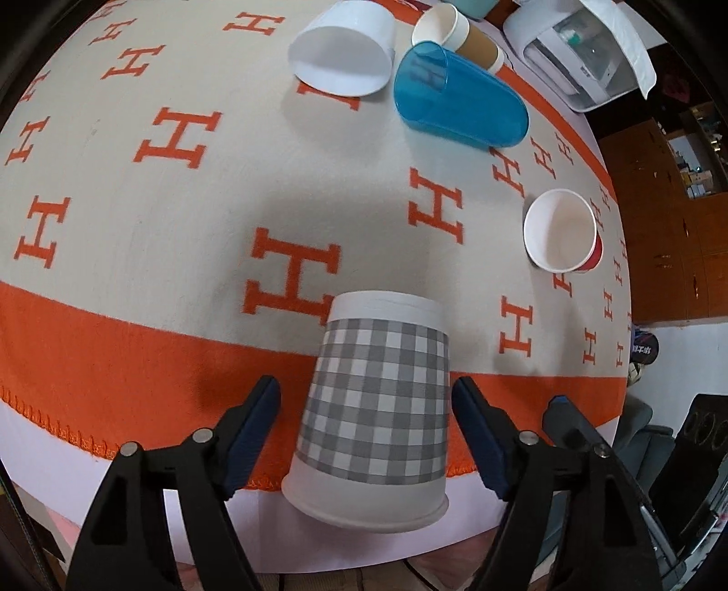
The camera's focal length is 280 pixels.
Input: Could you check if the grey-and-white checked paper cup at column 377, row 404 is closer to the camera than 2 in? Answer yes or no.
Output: No
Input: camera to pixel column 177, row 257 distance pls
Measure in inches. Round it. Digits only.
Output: 4
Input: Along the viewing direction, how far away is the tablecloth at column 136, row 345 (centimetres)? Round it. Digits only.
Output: 10
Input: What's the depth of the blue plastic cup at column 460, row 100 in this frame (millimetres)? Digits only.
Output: 137
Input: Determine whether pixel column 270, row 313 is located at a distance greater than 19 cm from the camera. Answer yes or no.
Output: No
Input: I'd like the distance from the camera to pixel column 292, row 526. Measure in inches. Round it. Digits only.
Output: 5
